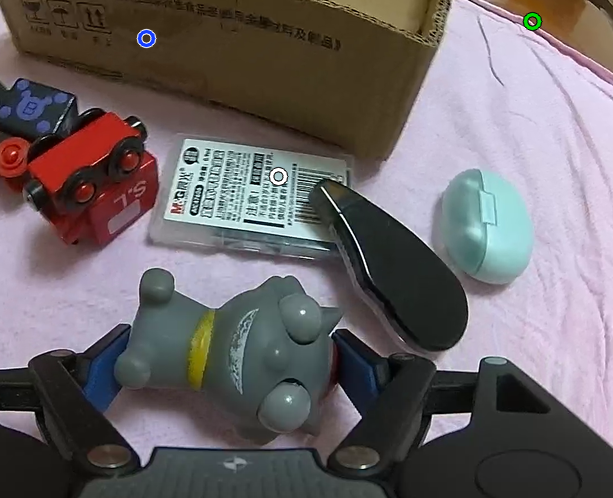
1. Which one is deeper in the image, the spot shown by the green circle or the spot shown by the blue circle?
the spot shown by the green circle
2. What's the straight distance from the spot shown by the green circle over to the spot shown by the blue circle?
approx. 377 mm
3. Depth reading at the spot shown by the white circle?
approx. 185 mm
